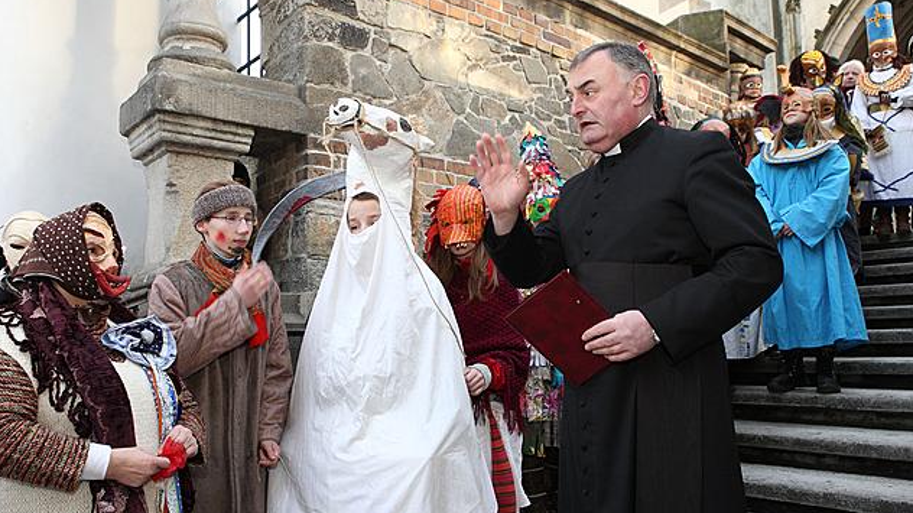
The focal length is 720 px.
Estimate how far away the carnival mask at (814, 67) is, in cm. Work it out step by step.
Edges: (809, 50), (819, 88)
True size ≈ 32.9 cm
Size in the image = √((819 - 809)² + (88 - 50)²) = 39 px
Depth = focal length × true size / size in the image = 720 × 32.9 / 39 = 607.4 cm
